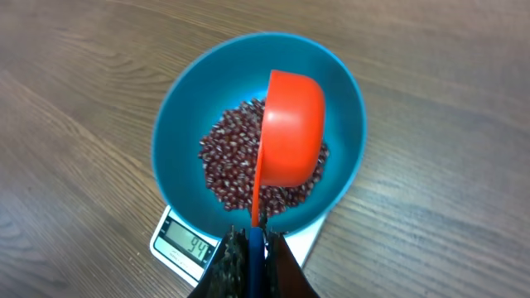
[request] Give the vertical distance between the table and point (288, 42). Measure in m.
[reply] 0.102 m
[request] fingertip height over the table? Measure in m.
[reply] 0.184 m
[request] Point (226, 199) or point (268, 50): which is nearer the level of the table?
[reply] point (226, 199)
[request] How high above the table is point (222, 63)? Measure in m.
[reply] 0.092 m
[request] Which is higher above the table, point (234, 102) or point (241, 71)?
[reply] point (241, 71)
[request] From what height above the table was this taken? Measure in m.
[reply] 0.282 m
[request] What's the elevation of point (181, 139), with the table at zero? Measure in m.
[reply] 0.076 m
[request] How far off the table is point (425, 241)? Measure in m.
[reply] 0.000 m
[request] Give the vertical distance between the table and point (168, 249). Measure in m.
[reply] 0.017 m
